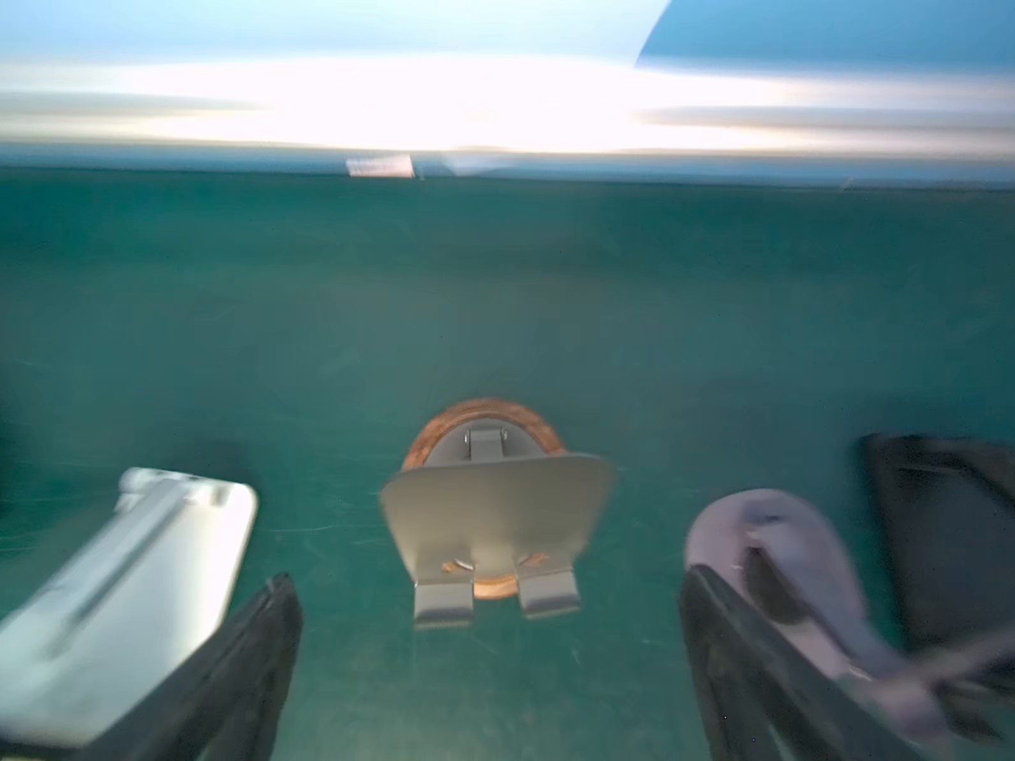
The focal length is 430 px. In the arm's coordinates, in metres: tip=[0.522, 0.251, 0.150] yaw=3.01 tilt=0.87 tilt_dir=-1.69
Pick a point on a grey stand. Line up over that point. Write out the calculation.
Grey stand: pixel (495, 513)
Spot straight below the gripper: (478, 571)
Gap right in the picture ~ 0.006 m
Gap up in the picture ~ 0.018 m
Picture right, in the arm's axes = (cos(yaw), sin(yaw)) = (cos(3.01), sin(3.01)) = (-0.991, 0.131)
Picture up, in the arm's axes = (-sin(yaw), cos(yaw)) = (-0.131, -0.991)
Move = gap right * picture right + gap up * picture up = 0.006 * (-0.991, 0.131) + 0.018 * (-0.131, -0.991) = (-0.008, -0.017) m
New position = tip + move = (0.522, 0.251) + (-0.008, -0.017) = (0.514, 0.234) m
Distance to move = sqrt((-0.008)**2 + (-0.017)**2) = 0.019 m
Lined up before the move (within 0.02 m)? 0.019 < 0.02, so yes
